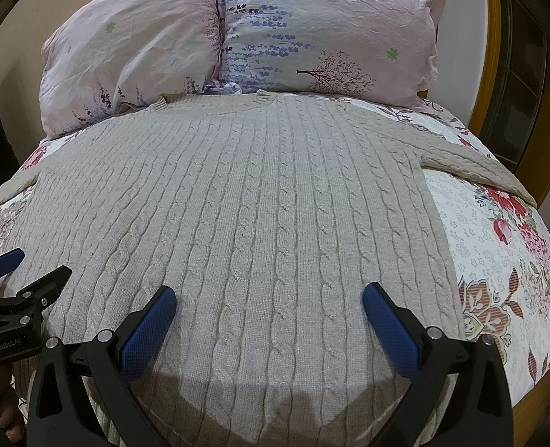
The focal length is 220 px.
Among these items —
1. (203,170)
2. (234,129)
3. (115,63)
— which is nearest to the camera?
(203,170)

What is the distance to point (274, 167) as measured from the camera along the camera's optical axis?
15.7cm

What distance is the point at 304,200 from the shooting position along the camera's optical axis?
0.136 metres

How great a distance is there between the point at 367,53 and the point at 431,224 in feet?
0.945

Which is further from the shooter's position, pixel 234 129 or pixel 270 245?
pixel 234 129

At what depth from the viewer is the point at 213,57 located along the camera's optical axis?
28.0cm

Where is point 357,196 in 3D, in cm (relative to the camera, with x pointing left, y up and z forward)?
(-5.4, 1.8, 14.0)

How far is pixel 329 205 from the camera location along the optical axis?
0.133m

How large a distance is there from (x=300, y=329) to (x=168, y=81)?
0.376 m

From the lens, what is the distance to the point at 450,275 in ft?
0.330

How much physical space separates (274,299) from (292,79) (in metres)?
0.330

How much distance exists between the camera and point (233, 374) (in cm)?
7.1

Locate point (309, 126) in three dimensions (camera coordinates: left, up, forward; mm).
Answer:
(-34, 97, 209)

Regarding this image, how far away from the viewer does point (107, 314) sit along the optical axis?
3.06 inches

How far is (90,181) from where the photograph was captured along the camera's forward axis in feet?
0.477

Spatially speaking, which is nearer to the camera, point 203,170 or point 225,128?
point 203,170

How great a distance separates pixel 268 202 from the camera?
0.133m

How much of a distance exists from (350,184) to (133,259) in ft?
0.471

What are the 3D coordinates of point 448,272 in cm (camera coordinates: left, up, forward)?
(-10.4, -2.9, 10.2)

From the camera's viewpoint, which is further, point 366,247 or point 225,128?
point 225,128

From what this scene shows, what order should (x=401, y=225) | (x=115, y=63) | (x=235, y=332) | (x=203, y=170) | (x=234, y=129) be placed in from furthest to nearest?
1. (x=115, y=63)
2. (x=234, y=129)
3. (x=203, y=170)
4. (x=401, y=225)
5. (x=235, y=332)

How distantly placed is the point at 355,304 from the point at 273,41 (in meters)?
0.346

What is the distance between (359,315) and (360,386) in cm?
3.3
